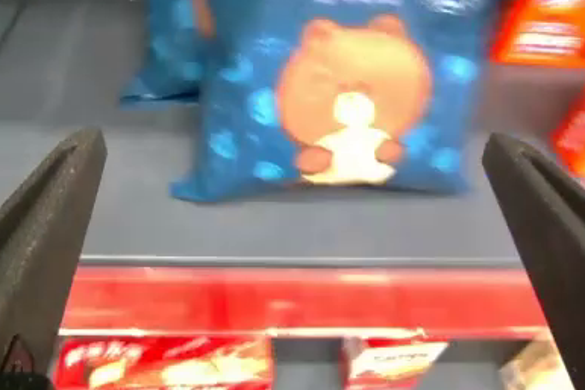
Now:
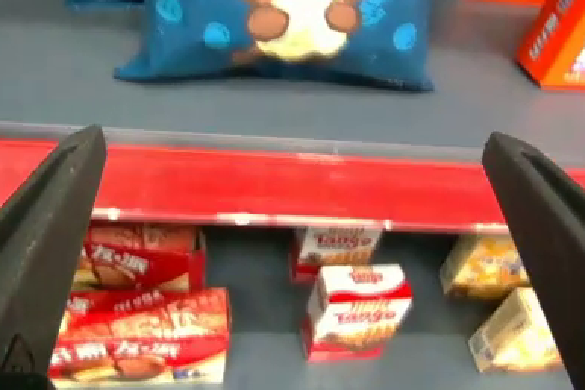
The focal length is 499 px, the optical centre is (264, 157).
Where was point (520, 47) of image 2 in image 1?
[557, 136]
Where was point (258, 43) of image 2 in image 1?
[306, 176]
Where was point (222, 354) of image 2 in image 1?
out of view
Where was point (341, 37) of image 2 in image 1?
[387, 169]
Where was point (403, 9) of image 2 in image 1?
[444, 137]
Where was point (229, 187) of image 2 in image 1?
[282, 308]
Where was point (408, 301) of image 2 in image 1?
[442, 344]
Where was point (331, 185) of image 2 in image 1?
[375, 303]
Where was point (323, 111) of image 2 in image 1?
[367, 225]
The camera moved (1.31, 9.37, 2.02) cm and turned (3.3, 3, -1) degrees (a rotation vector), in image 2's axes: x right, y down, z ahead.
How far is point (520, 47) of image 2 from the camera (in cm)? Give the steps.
Same point in image 1: (557, 136)
Lens distortion: small
Without the rotation = (557, 136) rotated by (-3.3, -3, 1) degrees = (523, 170)
Parallax in y = 170 - 47 = 123 px
Pixels from centre = 170 - 157 = 13 px
Depth = (focal length * move down - pixels from centre * move ahead) / parallax = (499 * 9.37 - 13 * 2.02) / 123 = (4675.63 - 26.26) / 123 = 4649.37 / 123 = 37.8 cm
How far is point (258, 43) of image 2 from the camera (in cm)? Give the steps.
Same point in image 1: (306, 176)
Lens distortion: small
Without the rotation = (306, 176) rotated by (-3.3, -3, 1) degrees = (279, 205)
Parallax in y = 205 - 43 = 162 px
Pixels from centre = 205 - 157 = 48 px
Depth = (focal length * move down - pixels from centre * move ahead) / parallax = (499 * 9.37 - 48 * 2.02) / 162 = (4675.63 - 96.96) / 162 = 4578.67 / 162 = 28.3 cm
